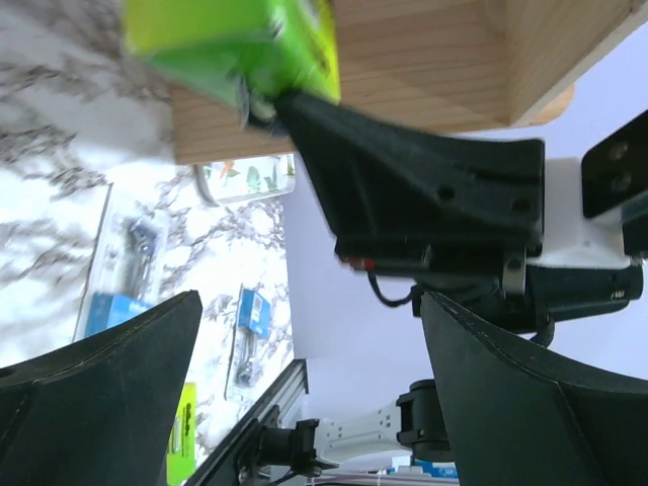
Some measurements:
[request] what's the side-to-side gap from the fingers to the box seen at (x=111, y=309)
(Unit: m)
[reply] left 0.20 metres
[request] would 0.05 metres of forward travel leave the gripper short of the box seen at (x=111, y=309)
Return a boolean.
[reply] true
